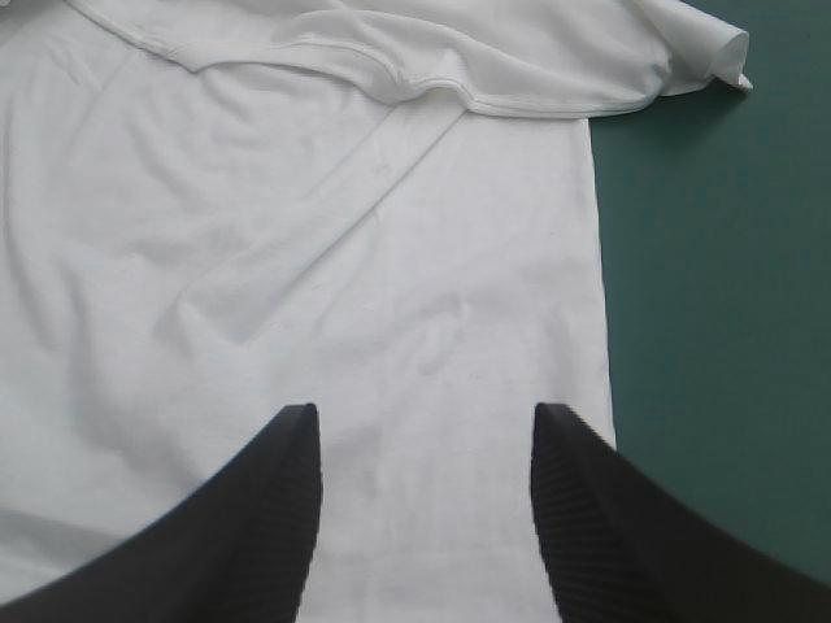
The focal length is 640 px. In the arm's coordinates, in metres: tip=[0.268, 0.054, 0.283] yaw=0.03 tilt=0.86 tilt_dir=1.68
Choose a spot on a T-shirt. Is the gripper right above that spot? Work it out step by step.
T-shirt: pixel (321, 201)
Going straight down, the gripper lands at: (450, 559)
Error right in the picture ~ -0.078 m
Error up in the picture ~ 0.204 m
Picture right, in the arm's axes = (cos(yaw), sin(yaw)) = (cos(0.03), sin(0.03)) = (1.000, 0.030)
Picture up, in the arm's axes = (-sin(yaw), cos(yaw)) = (-0.030, 1.000)
Move = error right * picture right + error up * picture up = -0.078 * (1.000, 0.030) + 0.204 * (-0.030, 1.000) = (-0.084, 0.202) m
Goal = tip + move = (0.268, 0.054) + (-0.084, 0.202) = (0.184, 0.256) m
Length of the move = sqrt((-0.084)**2 + 0.202**2) = 0.219 m
Lined up (within 0.02 m)? 0.219 >= 0.02, so no
